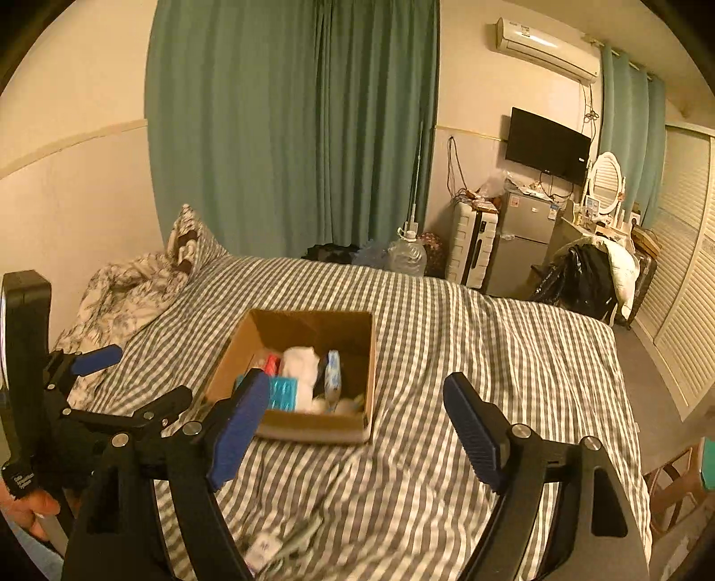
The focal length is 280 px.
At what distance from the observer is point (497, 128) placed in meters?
1.612

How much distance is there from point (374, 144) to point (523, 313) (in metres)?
1.914

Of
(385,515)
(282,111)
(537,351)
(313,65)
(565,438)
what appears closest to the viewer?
(385,515)

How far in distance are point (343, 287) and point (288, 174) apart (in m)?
1.395

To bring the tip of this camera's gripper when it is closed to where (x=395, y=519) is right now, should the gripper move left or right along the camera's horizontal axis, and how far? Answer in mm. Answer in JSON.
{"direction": "right", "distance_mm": 42}

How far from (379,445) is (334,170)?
7.329ft

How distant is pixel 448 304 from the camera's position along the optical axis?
60.8cm

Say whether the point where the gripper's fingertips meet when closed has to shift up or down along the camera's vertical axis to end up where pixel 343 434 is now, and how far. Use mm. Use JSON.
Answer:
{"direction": "down", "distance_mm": 142}

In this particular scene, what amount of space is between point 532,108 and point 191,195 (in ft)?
7.685

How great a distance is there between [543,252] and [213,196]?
209.8 cm

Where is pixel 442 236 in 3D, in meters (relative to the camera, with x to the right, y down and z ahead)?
(0.717, -0.538, 2.209)

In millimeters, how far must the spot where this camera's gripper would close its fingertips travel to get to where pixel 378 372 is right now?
361

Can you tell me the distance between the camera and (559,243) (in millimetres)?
1647

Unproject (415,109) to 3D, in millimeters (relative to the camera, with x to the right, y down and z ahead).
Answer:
(462, -1498, 1761)

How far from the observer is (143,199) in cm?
65.8

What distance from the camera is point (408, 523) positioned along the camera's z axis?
231mm

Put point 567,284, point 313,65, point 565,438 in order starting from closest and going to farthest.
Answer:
point 565,438 → point 567,284 → point 313,65

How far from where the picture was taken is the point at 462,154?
1.821 metres

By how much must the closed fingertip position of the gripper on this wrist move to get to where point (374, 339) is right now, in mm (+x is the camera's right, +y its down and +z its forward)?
(24, 21, 272)

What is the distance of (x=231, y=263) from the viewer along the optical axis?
789 mm

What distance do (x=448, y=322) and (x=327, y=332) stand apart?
0.254 m

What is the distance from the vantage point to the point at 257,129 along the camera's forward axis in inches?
48.49

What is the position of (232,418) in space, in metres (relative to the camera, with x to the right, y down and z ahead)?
(-0.041, 0.039, 0.078)

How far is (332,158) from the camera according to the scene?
82.80 inches

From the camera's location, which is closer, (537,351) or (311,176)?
(537,351)

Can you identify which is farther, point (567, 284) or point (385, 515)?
point (567, 284)

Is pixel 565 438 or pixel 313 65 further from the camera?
pixel 313 65
